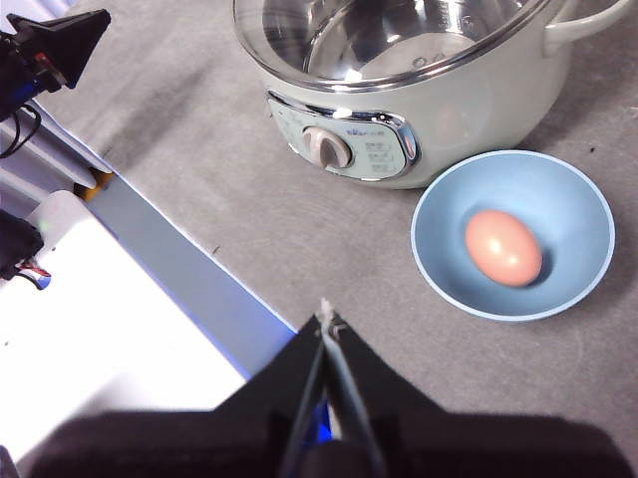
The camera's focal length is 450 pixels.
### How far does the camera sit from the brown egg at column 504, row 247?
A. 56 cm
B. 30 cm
B

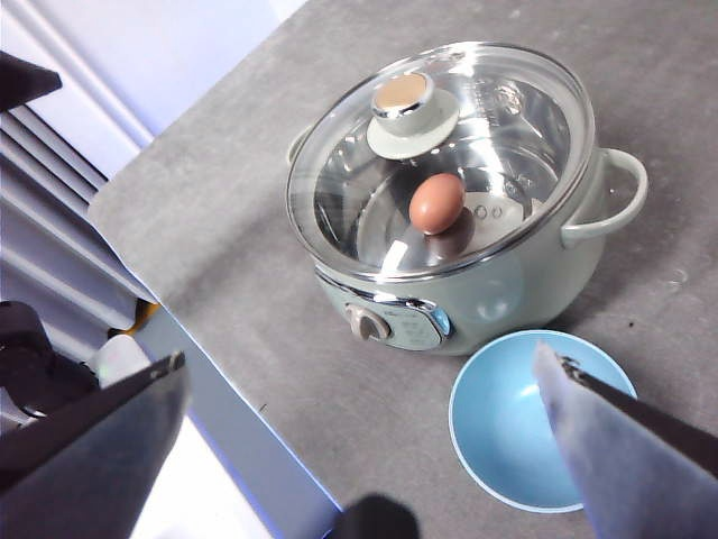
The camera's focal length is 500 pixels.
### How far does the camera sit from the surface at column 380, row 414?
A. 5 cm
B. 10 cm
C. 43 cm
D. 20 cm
C

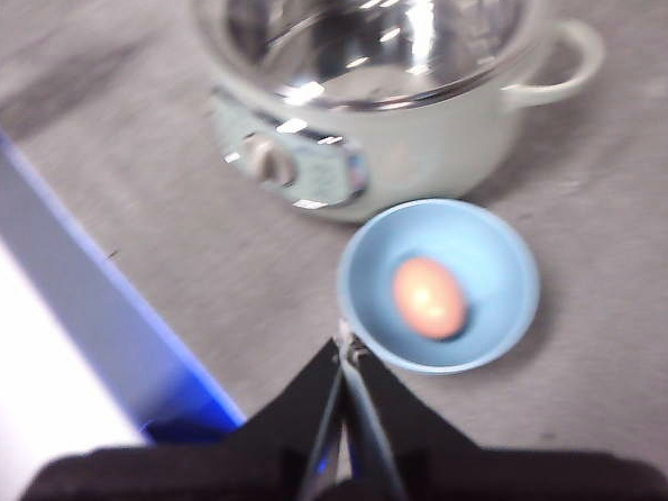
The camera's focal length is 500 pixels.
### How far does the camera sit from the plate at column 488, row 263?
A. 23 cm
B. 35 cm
B

